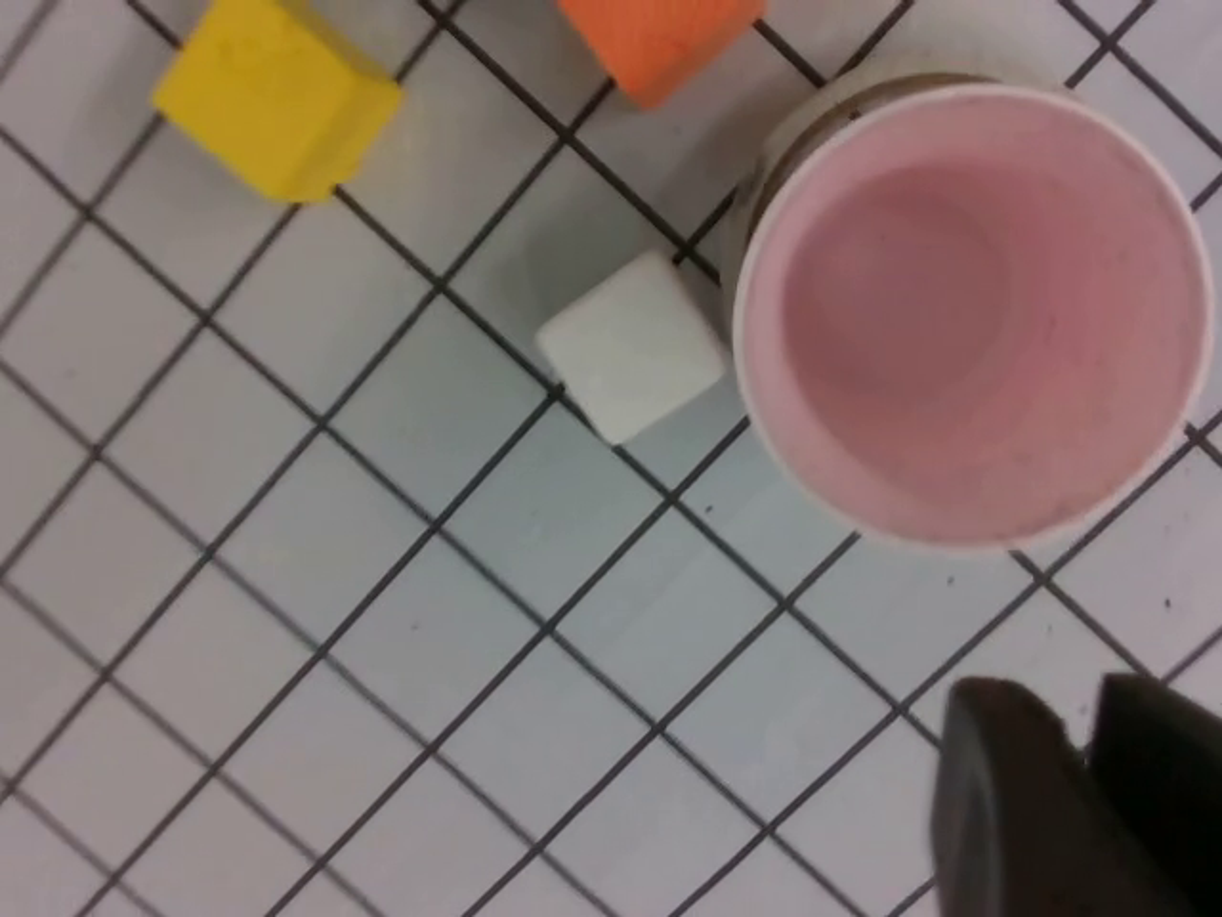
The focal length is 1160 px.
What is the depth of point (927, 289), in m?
0.280
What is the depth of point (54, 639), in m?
0.324
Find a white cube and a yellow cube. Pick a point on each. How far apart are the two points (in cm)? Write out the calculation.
White cube: pixel (631, 344), depth ≈ 26.3 cm
Yellow cube: pixel (279, 92), depth ≈ 25.7 cm
Gap in the image plane ≈ 9.5 cm
Depth gap = 26.3 - 25.7 = 0.6 cm
Straight-line distance = √(gap in the image plane² + depth gap²) = √(9.5² + 0.6²) = 9.5 cm
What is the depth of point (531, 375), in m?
0.295
